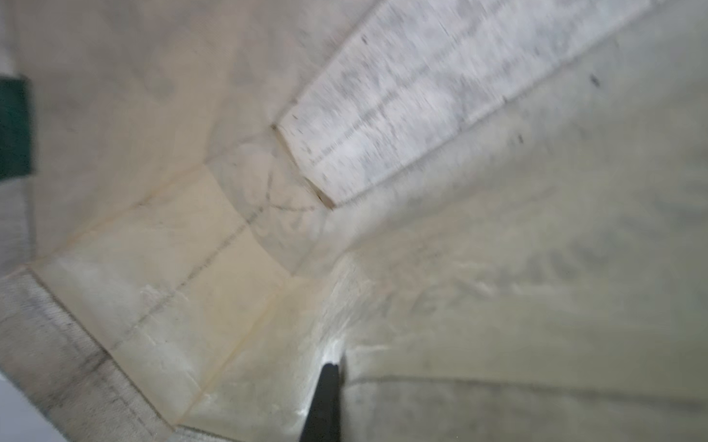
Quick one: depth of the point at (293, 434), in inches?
Close to 4.8 in.
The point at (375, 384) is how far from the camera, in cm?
Estimated at 10.2 cm.
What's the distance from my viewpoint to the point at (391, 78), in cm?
Roughly 19.6 cm from the viewpoint.
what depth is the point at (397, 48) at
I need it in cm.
It's 18.3 cm away.
